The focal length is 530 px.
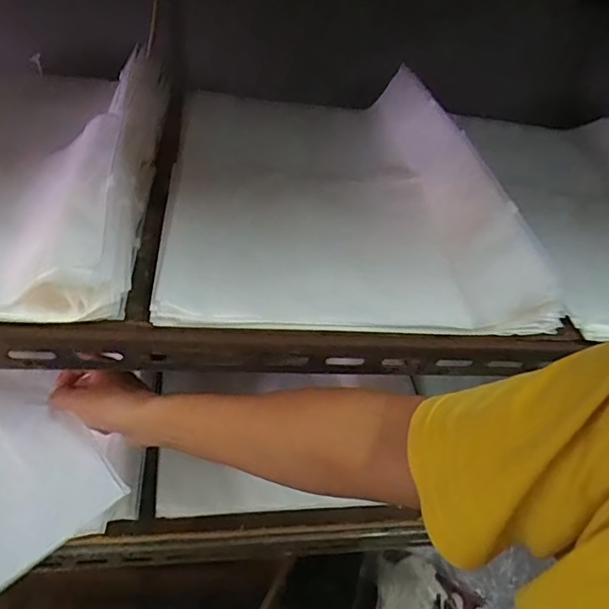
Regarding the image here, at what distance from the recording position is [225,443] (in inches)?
17.59

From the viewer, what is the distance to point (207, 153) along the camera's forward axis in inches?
26.75

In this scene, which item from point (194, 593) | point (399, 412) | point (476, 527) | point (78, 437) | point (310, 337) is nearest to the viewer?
point (476, 527)

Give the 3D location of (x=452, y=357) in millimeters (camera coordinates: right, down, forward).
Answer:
(132, 47, 475)

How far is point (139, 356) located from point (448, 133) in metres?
0.45

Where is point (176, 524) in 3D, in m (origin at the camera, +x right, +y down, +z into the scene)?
(-0.149, 0.255, 0.621)

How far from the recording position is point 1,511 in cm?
48.2

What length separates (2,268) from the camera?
0.42 m

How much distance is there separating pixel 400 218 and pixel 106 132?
0.32 meters

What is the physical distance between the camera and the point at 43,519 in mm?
485

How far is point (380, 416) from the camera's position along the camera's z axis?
1.292 feet

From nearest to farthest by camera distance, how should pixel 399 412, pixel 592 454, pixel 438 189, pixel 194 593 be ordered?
pixel 592 454, pixel 399 412, pixel 438 189, pixel 194 593

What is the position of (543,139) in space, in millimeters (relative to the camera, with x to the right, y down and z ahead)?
(431, -298, 963)

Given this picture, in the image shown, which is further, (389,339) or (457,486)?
(389,339)

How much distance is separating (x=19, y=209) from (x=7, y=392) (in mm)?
177

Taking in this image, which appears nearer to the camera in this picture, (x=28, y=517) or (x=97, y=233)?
(x=97, y=233)

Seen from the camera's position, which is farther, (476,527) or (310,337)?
(310,337)

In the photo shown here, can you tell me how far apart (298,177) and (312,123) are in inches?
9.30

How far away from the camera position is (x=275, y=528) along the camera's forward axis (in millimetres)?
644

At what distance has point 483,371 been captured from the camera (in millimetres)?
488

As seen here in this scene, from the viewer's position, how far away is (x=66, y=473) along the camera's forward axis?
1.631 feet

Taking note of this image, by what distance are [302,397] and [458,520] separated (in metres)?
0.17

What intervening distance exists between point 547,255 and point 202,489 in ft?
1.48
